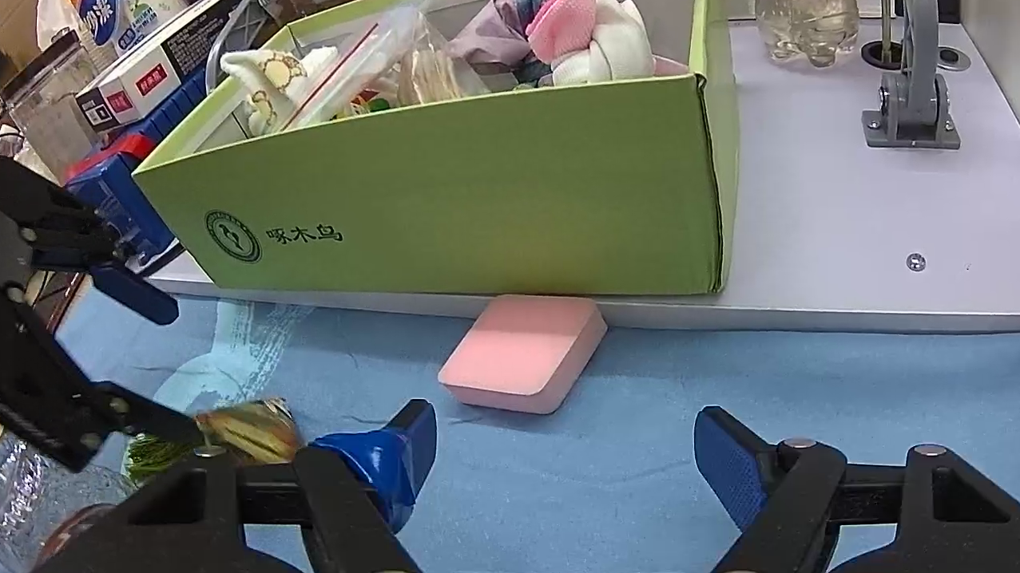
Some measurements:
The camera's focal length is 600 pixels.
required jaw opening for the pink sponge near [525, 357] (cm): 4.6
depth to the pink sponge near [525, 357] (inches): 8.3
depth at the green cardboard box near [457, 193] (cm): 20.3
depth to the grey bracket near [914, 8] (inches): 7.6
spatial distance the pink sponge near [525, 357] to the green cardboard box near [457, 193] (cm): 6.3
